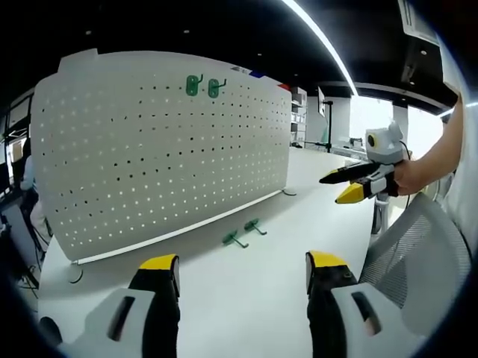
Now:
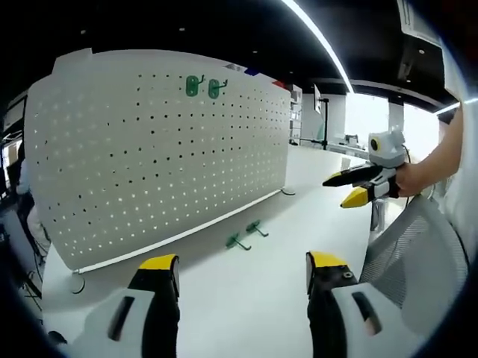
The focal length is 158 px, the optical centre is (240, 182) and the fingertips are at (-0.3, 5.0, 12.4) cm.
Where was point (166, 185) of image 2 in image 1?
[165, 180]
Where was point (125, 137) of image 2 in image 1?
[127, 133]
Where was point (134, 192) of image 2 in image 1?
[134, 186]
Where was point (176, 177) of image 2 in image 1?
[176, 174]
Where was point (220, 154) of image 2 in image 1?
[220, 152]
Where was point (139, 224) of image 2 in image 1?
[138, 218]
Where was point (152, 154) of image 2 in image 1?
[153, 150]
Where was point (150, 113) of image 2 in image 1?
[152, 111]
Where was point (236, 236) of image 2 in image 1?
[234, 233]
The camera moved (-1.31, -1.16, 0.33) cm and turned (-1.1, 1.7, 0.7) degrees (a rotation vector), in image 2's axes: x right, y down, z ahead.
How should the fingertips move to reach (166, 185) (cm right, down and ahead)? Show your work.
In image 1: (165, 180)
Lens distortion: small
With the camera's turn undone = (165, 180) rotated by (1.1, -1.7, -0.7) degrees = (159, 178)
Parallax in x = 159 - 166 = -7 px, too small to triangulate
Depth by eye ≈ 27.5 cm
Right of the camera ≈ -14.1 cm
Down from the camera ≈ 0.6 cm
From the fingertips = (right, down, depth) - fingertips = (-14.1, 0.6, 27.5) - (-0.3, 5.0, 12.4) = (-13.8, -4.4, 15.1) cm
Between the fingers? no
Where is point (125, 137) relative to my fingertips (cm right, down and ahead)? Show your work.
In image 1: (127, 133)
Lens distortion: too large to triangulate
Depth by eye ≈ 19.7 cm
Right of the camera ≈ -18.6 cm
Down from the camera ≈ -7.2 cm
From the fingertips = (right, down, depth) - fingertips = (-18.6, -7.2, 19.7) - (-0.3, 5.0, 12.4) = (-18.3, -12.2, 7.3) cm
Between the fingers? no
